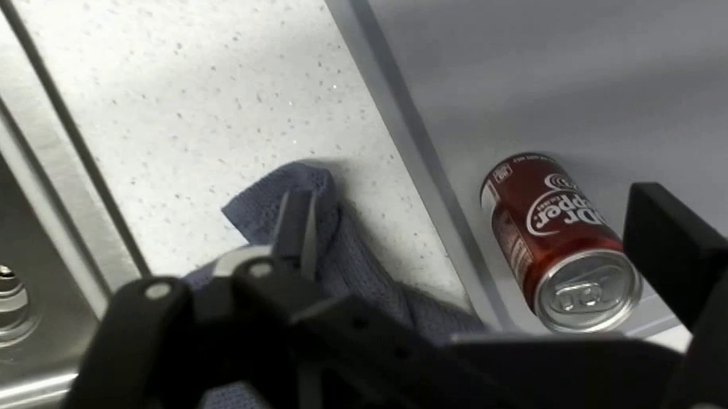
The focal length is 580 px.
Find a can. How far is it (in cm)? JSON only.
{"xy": [576, 275], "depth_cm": 27.6}
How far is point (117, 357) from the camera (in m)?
0.09
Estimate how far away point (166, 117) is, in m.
0.33
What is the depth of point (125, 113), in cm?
33.0
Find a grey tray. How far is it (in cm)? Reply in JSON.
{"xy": [598, 14], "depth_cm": 33.0}
